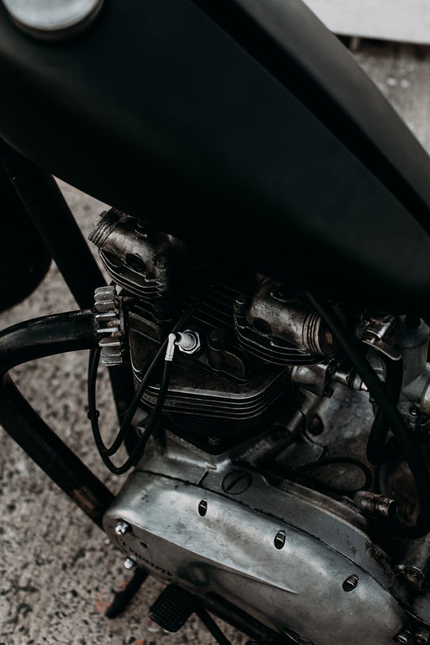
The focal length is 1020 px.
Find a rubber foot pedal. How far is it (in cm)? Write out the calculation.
Pixel: (172, 608)
Endpoints: (159, 625), (186, 591)
Size in pixels = √((186 - 159)² + (625 - 591)²) = 43 px
Actual size ≈ 4.2 cm
Depth = focal length · actual size / size in pixels = 1020 · 4.2 / 43 = 99.6 cm
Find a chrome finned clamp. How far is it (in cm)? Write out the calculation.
Pixel: (109, 325)
Endpoints: (105, 286), (113, 366)
Size in pixels = √((113 - 105)² + (366 - 286)²) = 80 px
Actual size ≈ 6.9 cm
Depth = focal length · actual size / size in pixels = 1020 · 6.9 / 80 = 88.0 cm
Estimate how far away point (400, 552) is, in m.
0.899
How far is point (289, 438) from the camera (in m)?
0.961
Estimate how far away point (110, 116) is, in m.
0.705
